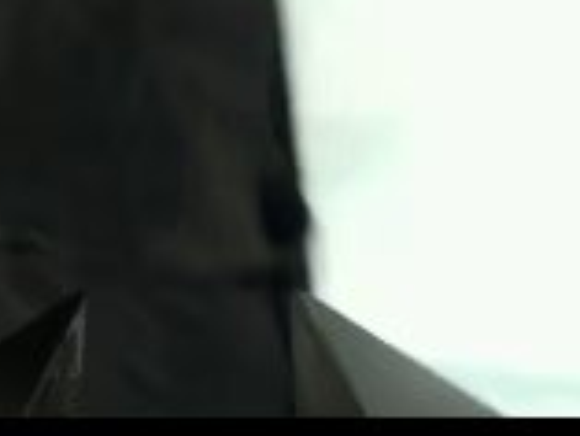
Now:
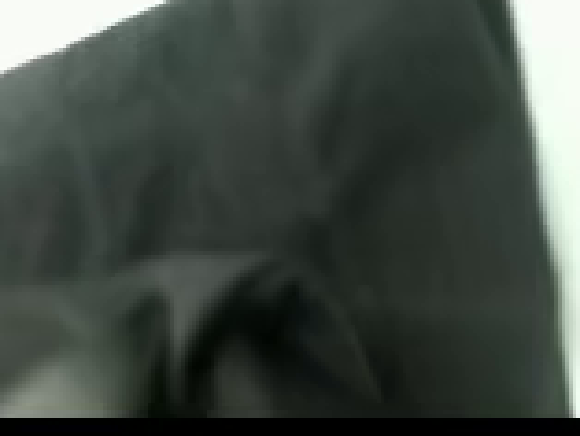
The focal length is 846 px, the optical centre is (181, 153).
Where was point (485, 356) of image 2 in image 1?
[238, 43]
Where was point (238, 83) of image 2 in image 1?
out of view
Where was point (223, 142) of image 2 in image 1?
out of view
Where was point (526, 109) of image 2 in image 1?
out of view
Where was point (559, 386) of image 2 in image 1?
[283, 56]
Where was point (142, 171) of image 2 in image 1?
out of view
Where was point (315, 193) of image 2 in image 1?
out of view
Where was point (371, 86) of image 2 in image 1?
out of view
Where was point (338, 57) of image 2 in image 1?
out of view
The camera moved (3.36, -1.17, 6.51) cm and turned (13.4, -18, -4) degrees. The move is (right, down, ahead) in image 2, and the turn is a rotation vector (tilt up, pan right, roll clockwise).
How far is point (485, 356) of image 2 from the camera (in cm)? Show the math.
Same point in image 1: (238, 43)
Lens distortion: small
Corrected for the turn = (238, 43) rotated by (-13.4, 18, 4) degrees = (522, 257)
Parallax in y = 257 - 356 = -99 px
Pixels from centre = 257 - 153 = 104 px
Depth = (focal length * move down - pixels from centre * move ahead) / parallax = (846 * (-1.17) - 104 * 6.51) / (-99) = (-989.82 - 677.04) / (-99) = -1666.86 / (-99) = 16.8 cm
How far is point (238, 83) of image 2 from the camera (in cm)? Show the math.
Same point in image 1: out of view, so can't triangulate
Estimated depth ≈ 20.3 cm
